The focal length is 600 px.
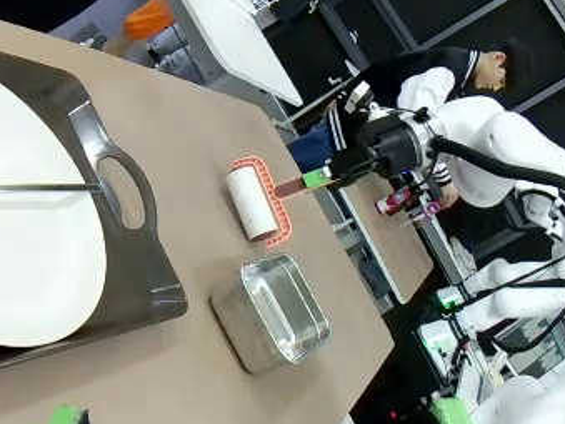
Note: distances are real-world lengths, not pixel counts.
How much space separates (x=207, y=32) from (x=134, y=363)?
991mm

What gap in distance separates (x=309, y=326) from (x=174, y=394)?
0.300m

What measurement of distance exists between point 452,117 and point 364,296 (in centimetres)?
45.6

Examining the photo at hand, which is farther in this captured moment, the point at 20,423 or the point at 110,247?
the point at 110,247

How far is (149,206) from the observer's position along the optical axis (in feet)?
1.952

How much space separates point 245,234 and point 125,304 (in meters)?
0.342

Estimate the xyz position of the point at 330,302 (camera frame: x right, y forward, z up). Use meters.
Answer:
(0.082, 1.015, -0.153)

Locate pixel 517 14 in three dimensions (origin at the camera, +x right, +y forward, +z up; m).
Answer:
(1.689, 3.988, 1.428)

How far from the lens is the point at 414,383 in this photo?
2027mm

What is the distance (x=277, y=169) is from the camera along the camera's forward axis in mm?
1152

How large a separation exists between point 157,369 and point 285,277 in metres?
0.286

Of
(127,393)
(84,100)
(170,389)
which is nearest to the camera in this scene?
(127,393)

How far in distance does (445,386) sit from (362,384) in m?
1.287

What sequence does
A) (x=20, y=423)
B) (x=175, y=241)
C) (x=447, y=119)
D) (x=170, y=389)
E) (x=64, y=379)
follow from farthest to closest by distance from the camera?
1. (x=447, y=119)
2. (x=175, y=241)
3. (x=170, y=389)
4. (x=64, y=379)
5. (x=20, y=423)

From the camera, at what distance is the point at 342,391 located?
2.796 ft

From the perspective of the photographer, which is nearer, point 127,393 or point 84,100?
point 127,393

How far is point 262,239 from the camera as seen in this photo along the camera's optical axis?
89.1 cm

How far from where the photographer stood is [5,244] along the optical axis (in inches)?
16.50

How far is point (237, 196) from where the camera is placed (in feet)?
2.807

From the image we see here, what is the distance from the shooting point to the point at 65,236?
47.9 cm

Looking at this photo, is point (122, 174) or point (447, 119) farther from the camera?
point (447, 119)

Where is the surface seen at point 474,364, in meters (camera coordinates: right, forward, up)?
(0.852, 2.529, -0.662)

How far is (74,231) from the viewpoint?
0.490m
